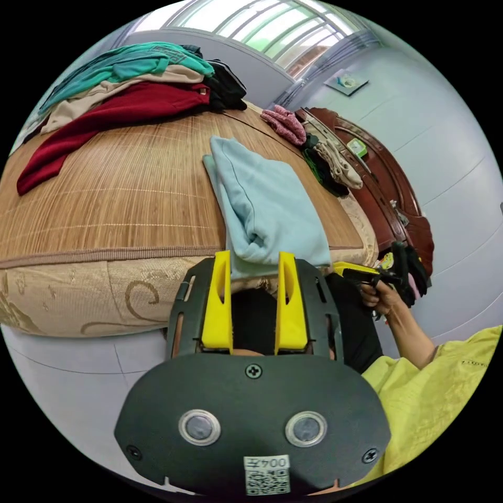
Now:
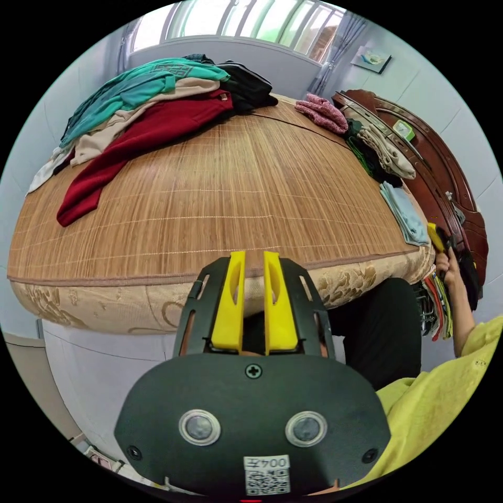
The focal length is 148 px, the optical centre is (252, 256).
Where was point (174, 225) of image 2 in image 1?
[145, 197]
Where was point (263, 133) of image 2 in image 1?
[232, 131]
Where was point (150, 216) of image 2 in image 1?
[117, 185]
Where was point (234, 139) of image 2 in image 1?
[205, 131]
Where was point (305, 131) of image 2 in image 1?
[267, 137]
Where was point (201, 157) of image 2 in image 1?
[174, 140]
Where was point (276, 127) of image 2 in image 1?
[243, 129]
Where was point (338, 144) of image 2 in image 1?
[295, 153]
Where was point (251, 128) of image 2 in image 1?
[221, 125]
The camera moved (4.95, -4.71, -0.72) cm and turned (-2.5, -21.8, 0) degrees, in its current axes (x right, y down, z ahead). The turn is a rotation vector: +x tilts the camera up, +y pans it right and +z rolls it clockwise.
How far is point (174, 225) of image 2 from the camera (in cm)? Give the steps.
In image 1: (145, 197)
Lens distortion: too large to triangulate
Depth: about 24.1 cm
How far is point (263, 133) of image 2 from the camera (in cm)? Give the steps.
In image 1: (232, 131)
Lens distortion: too large to triangulate
Depth: about 45.7 cm
